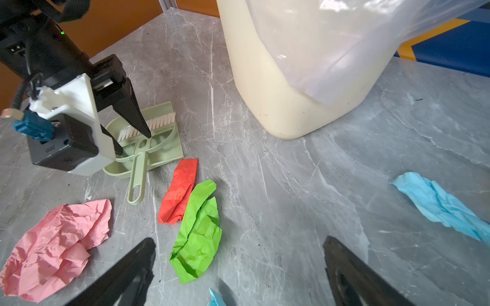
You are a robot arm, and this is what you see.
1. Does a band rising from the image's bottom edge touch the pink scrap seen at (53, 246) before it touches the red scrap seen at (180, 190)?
yes
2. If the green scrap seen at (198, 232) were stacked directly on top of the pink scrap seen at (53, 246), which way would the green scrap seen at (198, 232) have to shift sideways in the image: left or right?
left
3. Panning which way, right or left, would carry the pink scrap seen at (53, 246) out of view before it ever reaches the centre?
right
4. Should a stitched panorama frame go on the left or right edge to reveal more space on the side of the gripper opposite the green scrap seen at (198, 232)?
right
